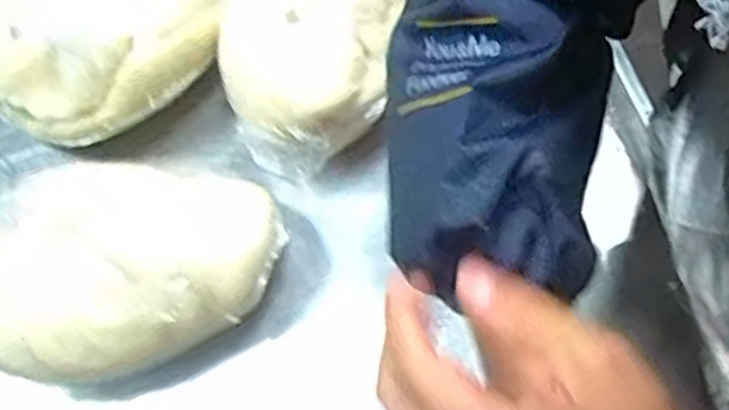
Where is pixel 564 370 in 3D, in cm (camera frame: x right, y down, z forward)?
(6.2, 5.1, 24.6)

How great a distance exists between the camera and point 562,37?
331mm

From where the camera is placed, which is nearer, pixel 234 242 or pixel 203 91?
pixel 234 242

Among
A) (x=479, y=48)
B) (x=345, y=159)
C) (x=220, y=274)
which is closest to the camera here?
(x=479, y=48)

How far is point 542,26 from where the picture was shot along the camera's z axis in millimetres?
335

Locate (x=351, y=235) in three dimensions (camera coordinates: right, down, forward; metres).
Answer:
(-0.007, 0.023, 0.635)

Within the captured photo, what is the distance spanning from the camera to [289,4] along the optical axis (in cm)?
56.2

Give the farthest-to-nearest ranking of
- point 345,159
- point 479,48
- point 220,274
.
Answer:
point 345,159
point 220,274
point 479,48

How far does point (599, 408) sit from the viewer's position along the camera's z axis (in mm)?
239

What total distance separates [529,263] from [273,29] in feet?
0.967

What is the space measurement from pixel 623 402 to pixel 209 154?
460 mm

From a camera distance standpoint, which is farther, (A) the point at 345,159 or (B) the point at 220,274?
(A) the point at 345,159

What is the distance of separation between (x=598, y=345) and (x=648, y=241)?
35.8 centimetres

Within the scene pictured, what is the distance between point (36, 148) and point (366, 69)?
26.4 cm

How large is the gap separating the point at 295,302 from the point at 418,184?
0.959ft

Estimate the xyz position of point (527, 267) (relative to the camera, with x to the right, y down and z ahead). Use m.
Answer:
(0.065, 0.025, 0.323)

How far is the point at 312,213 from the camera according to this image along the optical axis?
0.631 meters

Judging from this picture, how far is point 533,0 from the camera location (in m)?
0.337

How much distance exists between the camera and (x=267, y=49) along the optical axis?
0.556 meters

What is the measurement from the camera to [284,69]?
1.806ft

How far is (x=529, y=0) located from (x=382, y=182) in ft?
1.010

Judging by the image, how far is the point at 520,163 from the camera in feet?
1.046

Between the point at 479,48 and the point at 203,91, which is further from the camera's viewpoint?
the point at 203,91
